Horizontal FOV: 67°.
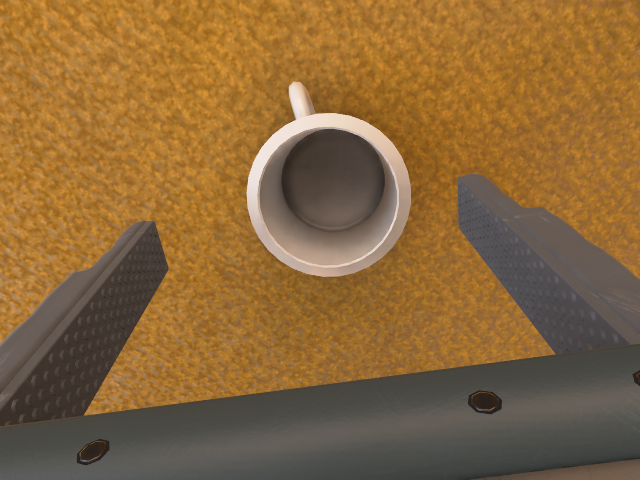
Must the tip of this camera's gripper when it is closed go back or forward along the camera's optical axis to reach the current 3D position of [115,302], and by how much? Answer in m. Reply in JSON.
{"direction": "back", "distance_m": 0.049}

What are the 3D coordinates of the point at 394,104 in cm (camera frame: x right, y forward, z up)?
(4.3, 27.5, 7.8)

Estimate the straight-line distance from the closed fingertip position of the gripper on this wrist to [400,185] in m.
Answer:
0.04

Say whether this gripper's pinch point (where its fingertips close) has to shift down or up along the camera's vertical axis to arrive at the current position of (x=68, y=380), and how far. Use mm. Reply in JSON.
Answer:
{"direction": "down", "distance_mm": 44}

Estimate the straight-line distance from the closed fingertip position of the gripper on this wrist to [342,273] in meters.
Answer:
0.03

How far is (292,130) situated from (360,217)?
96mm

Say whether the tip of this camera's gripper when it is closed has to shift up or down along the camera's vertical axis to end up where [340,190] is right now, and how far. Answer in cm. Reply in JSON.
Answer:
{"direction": "up", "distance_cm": 2.3}

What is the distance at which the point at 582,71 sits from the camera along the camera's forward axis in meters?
0.27

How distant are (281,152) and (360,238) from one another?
62mm

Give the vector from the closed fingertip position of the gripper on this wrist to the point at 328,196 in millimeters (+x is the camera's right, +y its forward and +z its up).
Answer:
(10, 81, 19)

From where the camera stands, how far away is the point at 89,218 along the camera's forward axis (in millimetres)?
299

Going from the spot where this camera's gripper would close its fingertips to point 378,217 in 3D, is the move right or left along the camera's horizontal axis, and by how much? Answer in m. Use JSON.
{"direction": "right", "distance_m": 0.037}

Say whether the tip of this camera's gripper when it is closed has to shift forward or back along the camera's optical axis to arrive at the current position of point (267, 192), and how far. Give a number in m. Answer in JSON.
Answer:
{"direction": "forward", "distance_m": 0.038}

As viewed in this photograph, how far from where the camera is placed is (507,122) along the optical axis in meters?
0.28

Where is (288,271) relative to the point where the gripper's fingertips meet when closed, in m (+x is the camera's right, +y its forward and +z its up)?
(-0.016, 0.108, -0.028)

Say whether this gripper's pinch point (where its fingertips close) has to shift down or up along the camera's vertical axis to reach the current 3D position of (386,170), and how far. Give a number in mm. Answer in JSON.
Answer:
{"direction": "up", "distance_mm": 32}

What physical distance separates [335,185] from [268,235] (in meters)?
0.08

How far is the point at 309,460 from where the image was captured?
0.07m

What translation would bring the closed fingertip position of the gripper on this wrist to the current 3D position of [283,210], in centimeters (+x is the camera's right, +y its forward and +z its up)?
(-1.6, 6.5, 1.0)

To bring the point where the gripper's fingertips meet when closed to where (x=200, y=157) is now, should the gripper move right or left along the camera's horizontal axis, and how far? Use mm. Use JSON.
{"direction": "left", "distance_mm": 66}
